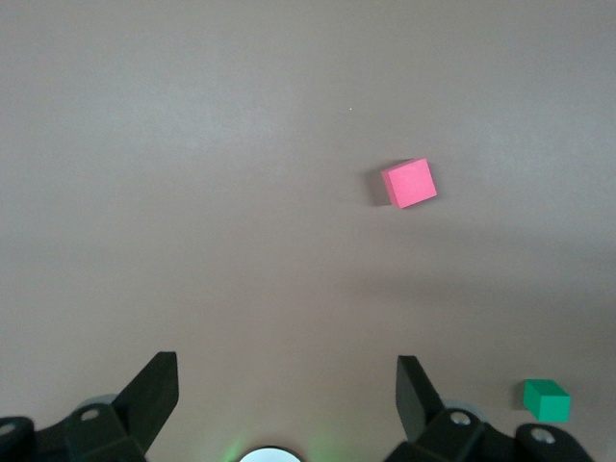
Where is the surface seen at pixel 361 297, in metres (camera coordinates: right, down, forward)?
(0.089, 0.110, 0.657)

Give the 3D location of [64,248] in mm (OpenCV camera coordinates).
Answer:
(-437, 24, 654)

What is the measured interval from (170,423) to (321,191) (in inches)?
20.82

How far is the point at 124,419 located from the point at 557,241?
0.705 m

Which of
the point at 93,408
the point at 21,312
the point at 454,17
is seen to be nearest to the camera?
the point at 93,408

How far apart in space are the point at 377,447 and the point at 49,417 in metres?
0.636

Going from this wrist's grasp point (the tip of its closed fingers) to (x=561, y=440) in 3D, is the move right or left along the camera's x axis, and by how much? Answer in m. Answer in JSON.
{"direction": "right", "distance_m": 0.073}

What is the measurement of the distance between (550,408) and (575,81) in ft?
1.776

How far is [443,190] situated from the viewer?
62.0cm

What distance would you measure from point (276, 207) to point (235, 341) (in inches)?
10.10

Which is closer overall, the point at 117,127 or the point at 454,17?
the point at 454,17

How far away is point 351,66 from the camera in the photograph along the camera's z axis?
589mm

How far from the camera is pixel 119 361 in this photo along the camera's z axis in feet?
2.266

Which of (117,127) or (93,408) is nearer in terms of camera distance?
(93,408)

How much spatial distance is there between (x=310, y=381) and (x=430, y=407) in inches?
24.17

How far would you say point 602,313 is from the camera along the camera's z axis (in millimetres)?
650

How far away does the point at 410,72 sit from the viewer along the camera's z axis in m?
0.588

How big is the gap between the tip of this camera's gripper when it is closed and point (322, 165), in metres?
0.488

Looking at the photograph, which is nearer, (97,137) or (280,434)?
(97,137)

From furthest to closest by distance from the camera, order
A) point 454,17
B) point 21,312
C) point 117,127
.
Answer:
point 21,312, point 117,127, point 454,17

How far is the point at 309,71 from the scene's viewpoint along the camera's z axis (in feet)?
1.942

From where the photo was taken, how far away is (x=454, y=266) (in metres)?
0.642

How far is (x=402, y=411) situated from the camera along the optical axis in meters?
0.139

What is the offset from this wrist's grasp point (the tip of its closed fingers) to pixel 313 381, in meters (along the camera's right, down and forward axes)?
(0.015, 0.209, 0.523)

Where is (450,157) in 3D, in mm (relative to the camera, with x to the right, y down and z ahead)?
(229, -128, 610)

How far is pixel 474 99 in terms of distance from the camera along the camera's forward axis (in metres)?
0.593

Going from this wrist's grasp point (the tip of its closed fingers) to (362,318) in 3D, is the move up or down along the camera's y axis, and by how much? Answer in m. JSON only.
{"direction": "down", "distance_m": 0.085}
